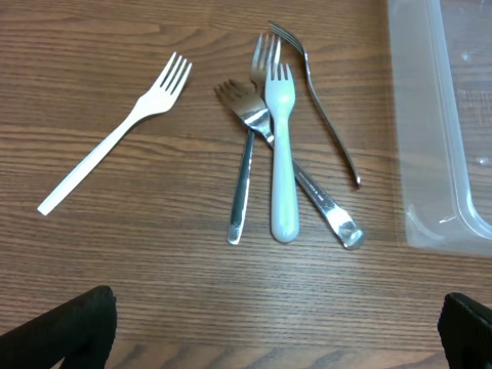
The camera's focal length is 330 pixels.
**How deep is the metal fork at column 275, row 27 relative to the fingertips, in the gripper's pointing direction?
A. 300 mm
B. 609 mm**
A.

**how should u move the fingers to reach the white plastic fork at column 280, row 85 (side, height, depth)
A. 1 mm right, then 23 mm down, then 223 mm forward
B. 1 mm right, then 23 mm up, then 223 mm forward**
B.

**Tell me if the tool tip is pointed at the metal fork at column 275, row 27 with no more than 30 mm of miss.
A. No
B. Yes**
A.

**Report fingertip-to-thin metal handle at column 239, row 209 range.
A. 176 mm
B. 105 mm**
A.

